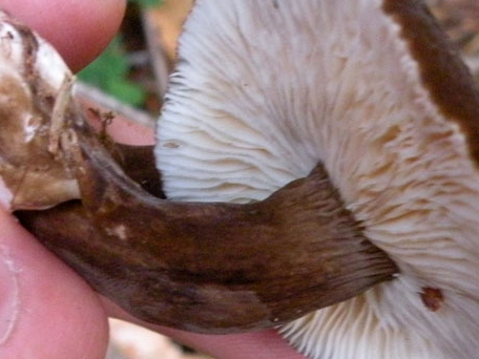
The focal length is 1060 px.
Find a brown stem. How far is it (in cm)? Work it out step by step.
Pixel: (209, 248)
Opposite edges: (20, 219), (392, 273)
Size in the image = √((392 − 20)² + (273 − 219)²) = 376 px
Actual size ≈ 3.3 cm
Depth = focal length × actual size / size in the image = 1060 × 3.3 / 376 = 9.3 cm
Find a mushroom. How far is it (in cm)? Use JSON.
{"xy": [266, 171], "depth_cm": 9.9}
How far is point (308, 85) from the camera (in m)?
0.089
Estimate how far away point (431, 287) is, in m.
0.091
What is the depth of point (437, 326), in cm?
9.5
